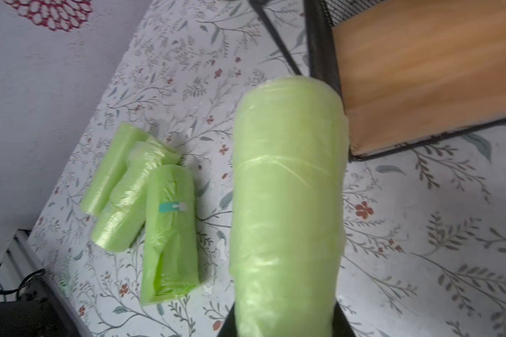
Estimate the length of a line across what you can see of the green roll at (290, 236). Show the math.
Actual size ~ 3.8 cm
Edges: (230, 235), (344, 238)
Apparent size = sqrt((344 - 230)**2 + (238 - 235)**2) = 114 px
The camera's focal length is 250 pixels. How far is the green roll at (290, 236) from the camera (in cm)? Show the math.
Distance from the camera = focal length * actual size / apparent size = 250 * 3.8 / 114 = 8.3 cm
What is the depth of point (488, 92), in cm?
18.2
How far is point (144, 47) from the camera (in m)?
0.576
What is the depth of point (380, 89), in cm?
22.6
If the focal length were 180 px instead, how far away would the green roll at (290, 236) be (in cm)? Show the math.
Distance from the camera = focal length * actual size / apparent size = 180 * 3.8 / 114 = 6.0 cm
